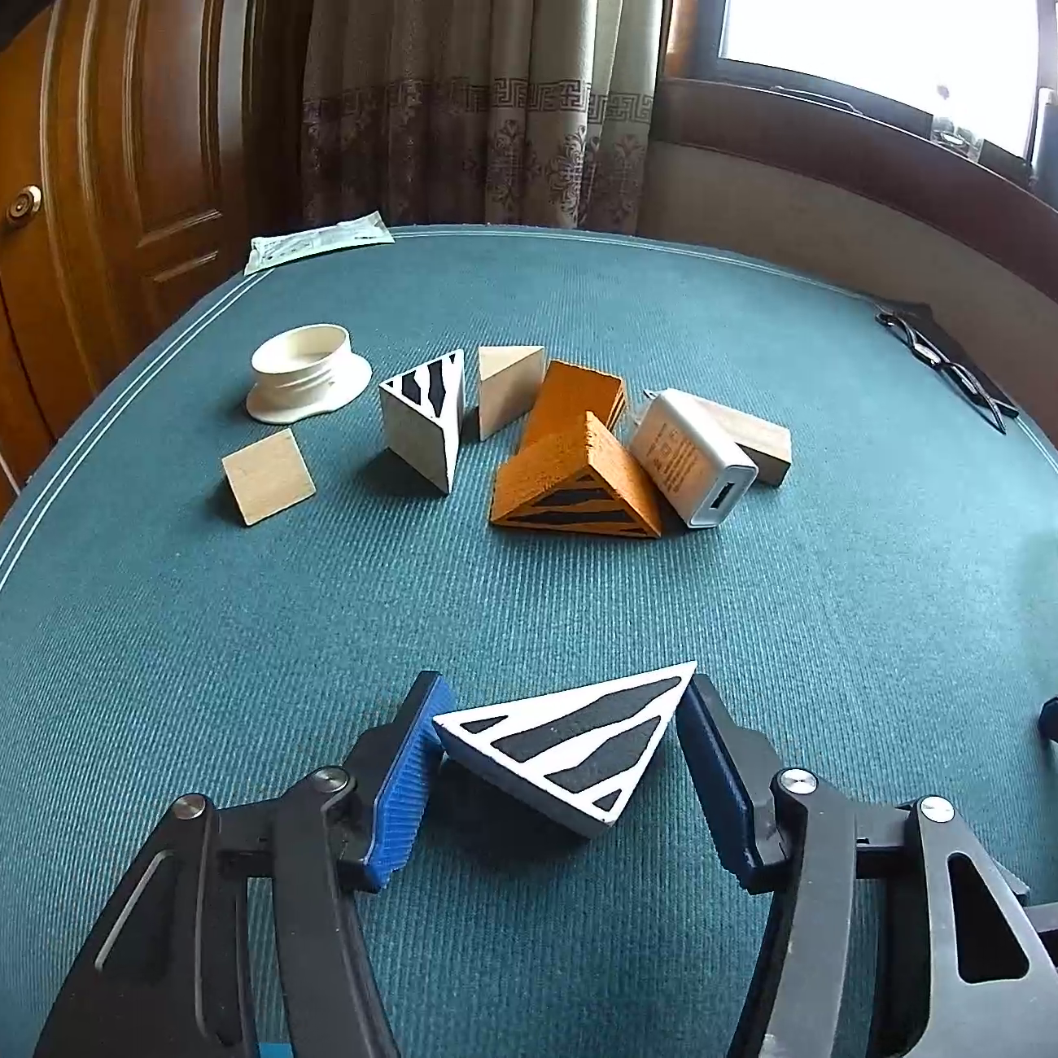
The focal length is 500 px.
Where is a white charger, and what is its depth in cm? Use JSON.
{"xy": [684, 449], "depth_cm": 16.4}
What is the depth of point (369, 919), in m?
0.09
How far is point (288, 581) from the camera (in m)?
0.14
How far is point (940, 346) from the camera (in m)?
0.36
